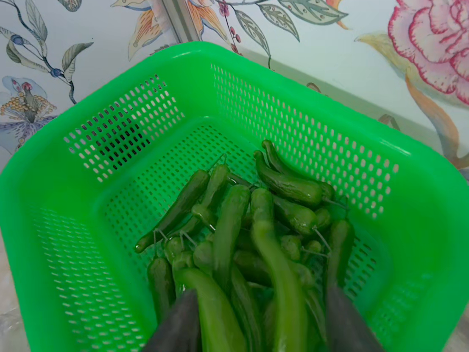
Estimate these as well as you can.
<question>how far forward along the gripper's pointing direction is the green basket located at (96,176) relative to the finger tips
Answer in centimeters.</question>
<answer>22.9 cm in the pointing direction.</answer>
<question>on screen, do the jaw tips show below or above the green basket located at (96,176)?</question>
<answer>The jaw tips appear below the green basket located at (96,176) in the picture.</answer>
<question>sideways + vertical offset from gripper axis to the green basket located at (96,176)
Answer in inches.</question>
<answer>Shift 7.9 in to the left and 3.7 in down.</answer>
